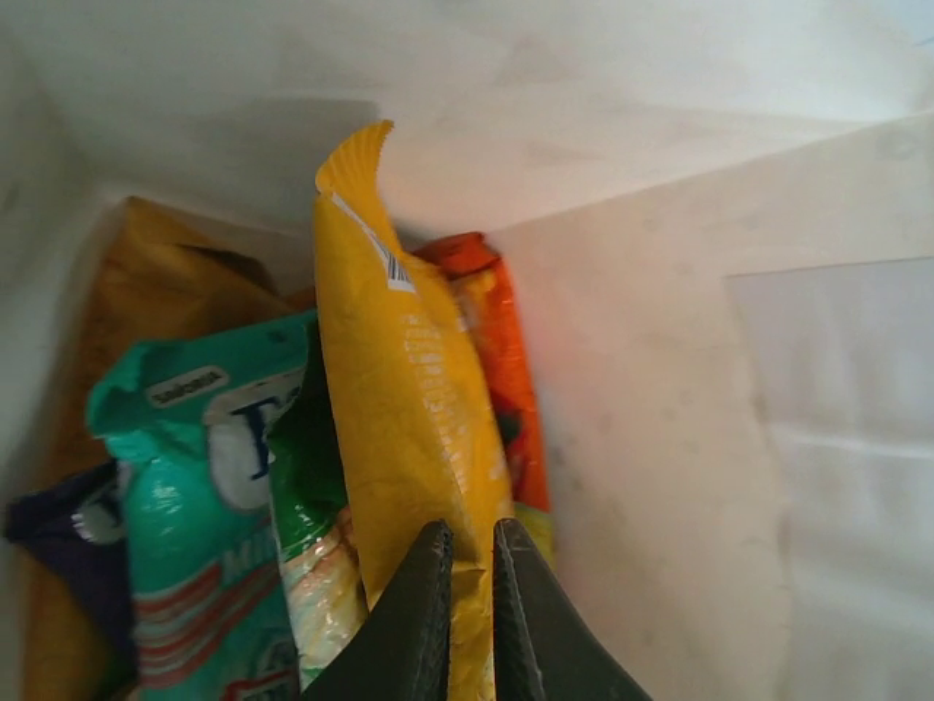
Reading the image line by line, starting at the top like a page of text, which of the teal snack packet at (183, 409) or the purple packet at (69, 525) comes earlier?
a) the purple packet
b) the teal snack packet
b)
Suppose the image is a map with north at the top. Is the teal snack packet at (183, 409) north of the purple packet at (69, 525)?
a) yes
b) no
a)
